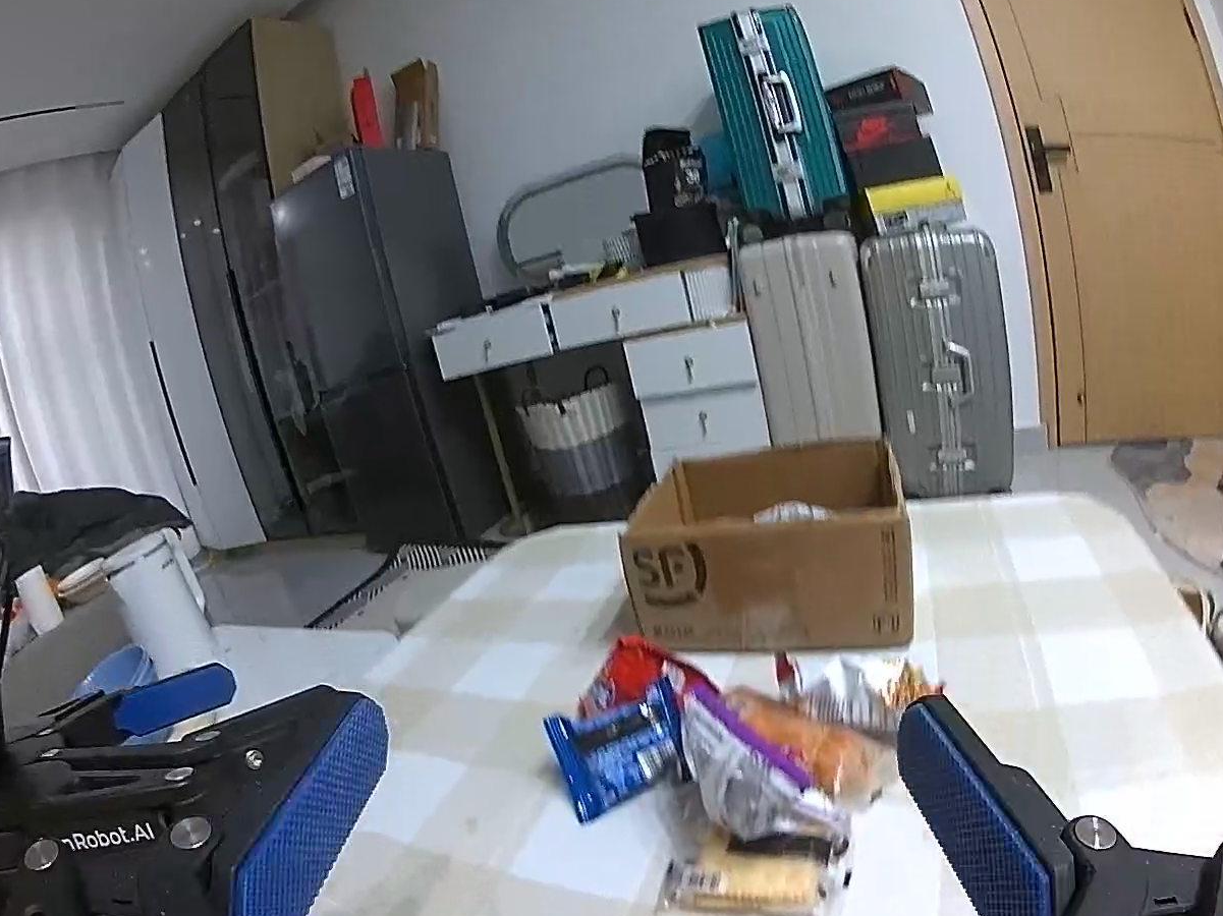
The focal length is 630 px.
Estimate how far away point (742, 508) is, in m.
0.553
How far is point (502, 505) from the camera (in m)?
2.178
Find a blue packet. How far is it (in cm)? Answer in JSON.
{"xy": [614, 754], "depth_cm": 34.2}
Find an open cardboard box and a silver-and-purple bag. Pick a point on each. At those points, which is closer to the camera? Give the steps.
Open cardboard box: at (767, 571), depth ≈ 40.5 cm
Silver-and-purple bag: at (752, 769), depth ≈ 26.6 cm
Compare the depths: 26.6 < 40.5
Closer to the camera: silver-and-purple bag
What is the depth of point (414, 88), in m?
1.868
